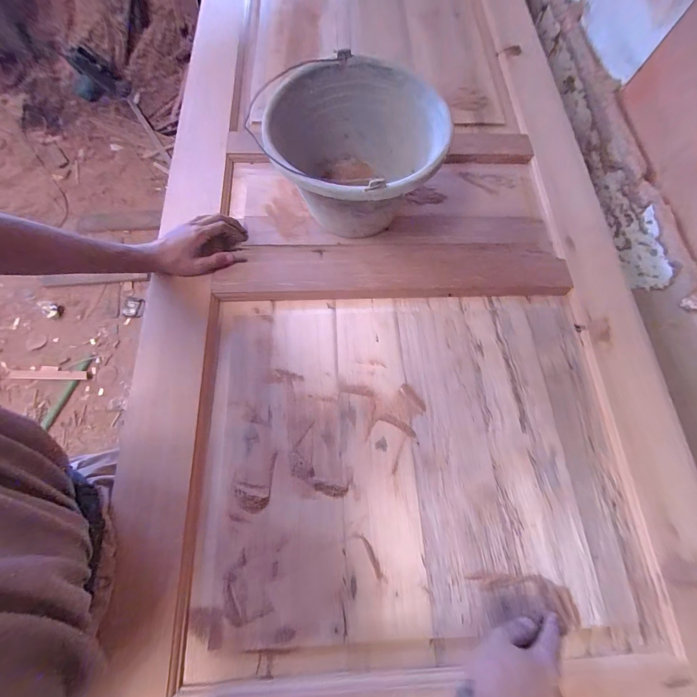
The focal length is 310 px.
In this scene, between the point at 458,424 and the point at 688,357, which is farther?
the point at 688,357

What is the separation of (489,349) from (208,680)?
1.858 ft

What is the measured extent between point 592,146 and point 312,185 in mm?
793

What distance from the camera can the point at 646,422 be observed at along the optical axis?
0.475 m

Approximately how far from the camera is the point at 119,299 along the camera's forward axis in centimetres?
164.5

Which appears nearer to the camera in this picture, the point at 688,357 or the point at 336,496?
the point at 336,496

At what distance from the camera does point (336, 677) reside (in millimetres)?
367

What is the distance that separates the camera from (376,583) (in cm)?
38.8

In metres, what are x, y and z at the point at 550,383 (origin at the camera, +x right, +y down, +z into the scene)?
(0.307, 0.053, 0.469)

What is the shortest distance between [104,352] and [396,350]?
1.562 meters

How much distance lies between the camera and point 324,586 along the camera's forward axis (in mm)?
385

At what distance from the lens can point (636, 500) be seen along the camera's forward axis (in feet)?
1.432

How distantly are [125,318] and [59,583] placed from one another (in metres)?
1.572

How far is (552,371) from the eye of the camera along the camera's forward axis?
0.476m

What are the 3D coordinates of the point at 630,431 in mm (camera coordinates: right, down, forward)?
(428, 126, 468)

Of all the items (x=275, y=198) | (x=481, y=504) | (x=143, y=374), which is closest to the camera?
(x=481, y=504)

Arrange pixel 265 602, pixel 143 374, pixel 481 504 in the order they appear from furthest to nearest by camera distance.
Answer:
pixel 143 374
pixel 481 504
pixel 265 602

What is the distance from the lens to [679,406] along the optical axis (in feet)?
1.975

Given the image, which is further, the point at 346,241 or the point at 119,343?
the point at 119,343

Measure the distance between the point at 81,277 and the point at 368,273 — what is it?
1795 millimetres

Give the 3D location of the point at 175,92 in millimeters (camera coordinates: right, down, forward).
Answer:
(-1060, -1573, 1898)

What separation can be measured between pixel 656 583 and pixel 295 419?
52.5cm

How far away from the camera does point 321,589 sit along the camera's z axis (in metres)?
0.384
